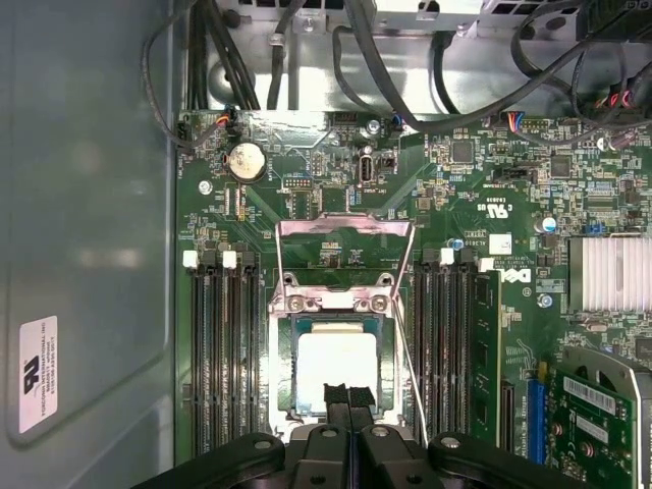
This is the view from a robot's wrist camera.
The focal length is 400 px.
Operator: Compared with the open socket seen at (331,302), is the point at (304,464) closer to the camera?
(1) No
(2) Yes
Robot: 2
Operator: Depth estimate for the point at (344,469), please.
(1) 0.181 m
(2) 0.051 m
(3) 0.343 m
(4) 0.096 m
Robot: 4
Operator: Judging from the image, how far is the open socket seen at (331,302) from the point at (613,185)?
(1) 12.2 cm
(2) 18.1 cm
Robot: 2
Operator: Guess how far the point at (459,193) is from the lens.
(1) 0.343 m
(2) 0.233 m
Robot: 2
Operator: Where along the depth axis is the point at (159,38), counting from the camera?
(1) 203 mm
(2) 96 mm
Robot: 1
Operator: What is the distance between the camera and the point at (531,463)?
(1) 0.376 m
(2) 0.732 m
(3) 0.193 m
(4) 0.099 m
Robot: 4
